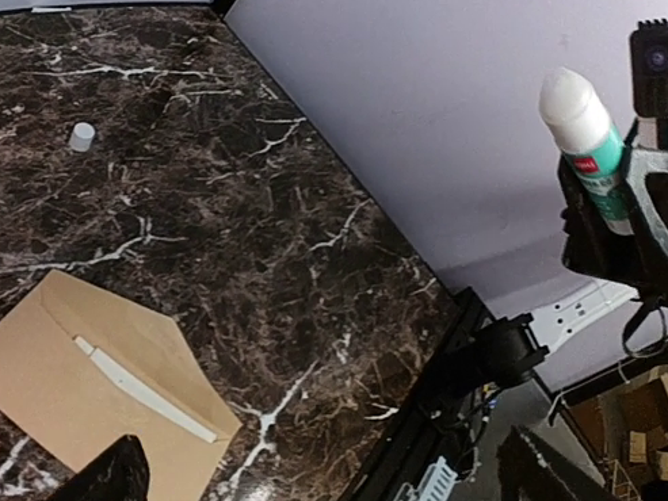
Which would a lidar pulse from the camera bounce back from later: the white strip at 117,374 or the teal-and-white glue stick at 575,114? Return JSON. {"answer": "the white strip"}
Sorting objects by depth in ascending order, with depth measured from the camera, which comes first, the teal-and-white glue stick at 575,114 or the envelope at 84,367? Return JSON. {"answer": "the teal-and-white glue stick"}
Should the operator aim the camera further left or right to push the white strip at 117,374 out of the frame sooner? Return JSON. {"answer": "right"}
If you rotated this photo by 180 degrees, would the white strip at 117,374 be the higher of the two, compared with the teal-and-white glue stick at 575,114? Return JSON. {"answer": "yes"}
If the white strip at 117,374 were slid straight toward the teal-and-white glue stick at 575,114, would it move left or right across the image? Return JSON. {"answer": "right"}
Sweeping a ruler's edge bottom-to-top across the picture, which object does it meet first, the teal-and-white glue stick at 575,114 or the envelope at 84,367? Return JSON. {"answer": "the envelope"}
